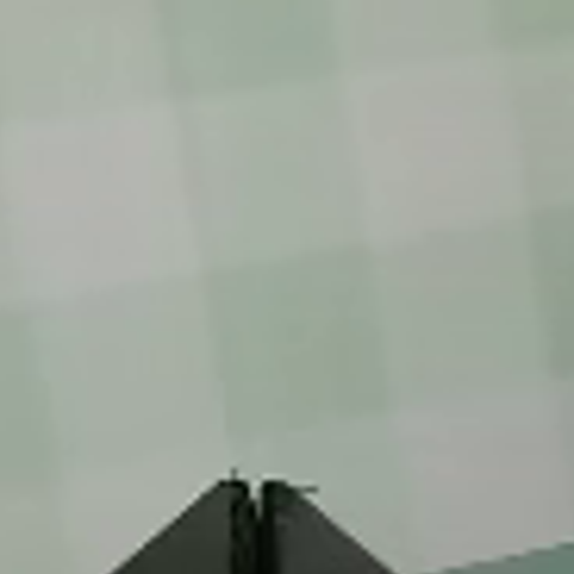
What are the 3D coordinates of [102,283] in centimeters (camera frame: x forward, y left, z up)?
(33.5, 4.1, 0.1)

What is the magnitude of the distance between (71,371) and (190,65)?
7.4 cm

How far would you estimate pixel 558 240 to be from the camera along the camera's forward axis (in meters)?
0.357

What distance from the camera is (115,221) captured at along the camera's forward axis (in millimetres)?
336

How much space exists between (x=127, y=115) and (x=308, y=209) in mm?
46

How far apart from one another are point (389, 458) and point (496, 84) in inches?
3.60

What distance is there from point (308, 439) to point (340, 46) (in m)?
0.091

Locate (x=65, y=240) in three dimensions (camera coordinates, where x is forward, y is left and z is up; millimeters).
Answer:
(334, 49, 10)

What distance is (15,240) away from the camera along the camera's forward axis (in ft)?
1.088

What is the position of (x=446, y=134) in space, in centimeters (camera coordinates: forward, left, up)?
(35.1, -3.7, 3.6)

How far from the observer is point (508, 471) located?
1.162 feet

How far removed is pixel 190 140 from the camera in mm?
339

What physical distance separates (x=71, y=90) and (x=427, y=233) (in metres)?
0.088

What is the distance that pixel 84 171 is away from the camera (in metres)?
0.334

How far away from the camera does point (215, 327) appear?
34.0cm

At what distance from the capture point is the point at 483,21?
1.157ft

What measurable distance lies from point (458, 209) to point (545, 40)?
4.5 centimetres

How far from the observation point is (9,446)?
1.086ft
